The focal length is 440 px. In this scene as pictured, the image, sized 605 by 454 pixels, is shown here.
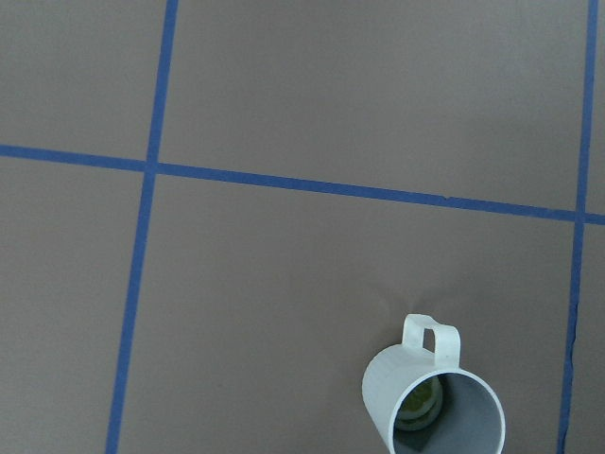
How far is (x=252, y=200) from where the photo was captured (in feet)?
1.286

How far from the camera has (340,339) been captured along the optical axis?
39.3 cm

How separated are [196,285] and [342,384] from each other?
157mm

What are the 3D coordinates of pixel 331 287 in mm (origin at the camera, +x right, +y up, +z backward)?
(26, -52, -395)

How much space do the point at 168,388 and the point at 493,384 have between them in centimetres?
29.3

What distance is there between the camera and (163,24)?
392 mm

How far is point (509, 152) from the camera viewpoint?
415 mm

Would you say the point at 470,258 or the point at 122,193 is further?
the point at 470,258

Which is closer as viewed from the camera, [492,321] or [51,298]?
[51,298]

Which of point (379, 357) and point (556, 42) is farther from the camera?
point (556, 42)

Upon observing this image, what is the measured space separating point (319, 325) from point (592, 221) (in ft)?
0.920

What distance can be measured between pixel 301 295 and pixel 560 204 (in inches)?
10.29

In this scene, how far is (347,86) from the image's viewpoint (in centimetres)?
40.4

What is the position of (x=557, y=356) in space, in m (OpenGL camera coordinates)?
(0.239, -0.119, -0.410)

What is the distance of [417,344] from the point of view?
377 mm

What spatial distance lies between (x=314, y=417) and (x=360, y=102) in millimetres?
287

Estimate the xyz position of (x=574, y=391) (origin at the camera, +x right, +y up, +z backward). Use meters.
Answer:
(0.255, -0.153, -0.410)

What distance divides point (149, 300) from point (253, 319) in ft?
0.300

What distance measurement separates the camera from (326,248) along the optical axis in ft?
1.299

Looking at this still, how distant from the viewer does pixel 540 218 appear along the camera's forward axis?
1.361 feet

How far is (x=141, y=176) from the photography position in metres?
0.384
